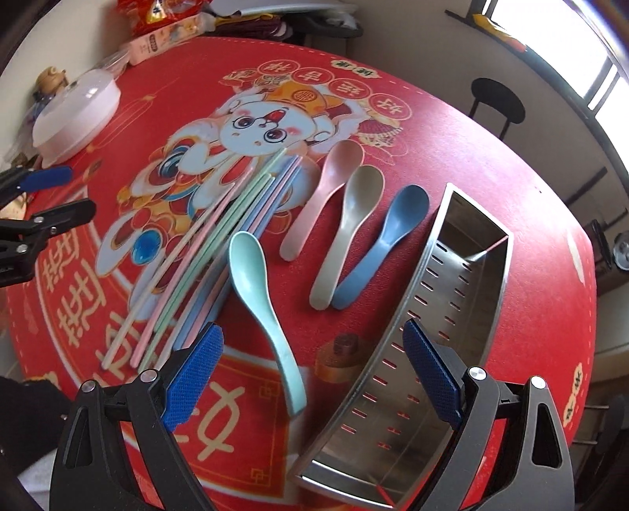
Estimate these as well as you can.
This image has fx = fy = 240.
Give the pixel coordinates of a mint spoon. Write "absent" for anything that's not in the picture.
(260,303)
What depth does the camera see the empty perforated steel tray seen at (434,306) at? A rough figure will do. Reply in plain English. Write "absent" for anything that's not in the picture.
Close to 20 cm.
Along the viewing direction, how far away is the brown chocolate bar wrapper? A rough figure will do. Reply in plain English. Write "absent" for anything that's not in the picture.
absent
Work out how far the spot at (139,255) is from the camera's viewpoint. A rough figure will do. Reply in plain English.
Estimated at 19 cm.
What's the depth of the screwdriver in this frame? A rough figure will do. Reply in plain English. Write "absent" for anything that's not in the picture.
absent
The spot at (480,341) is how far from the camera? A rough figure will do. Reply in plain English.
Looks like 18 cm.
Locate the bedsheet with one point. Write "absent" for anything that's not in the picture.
absent
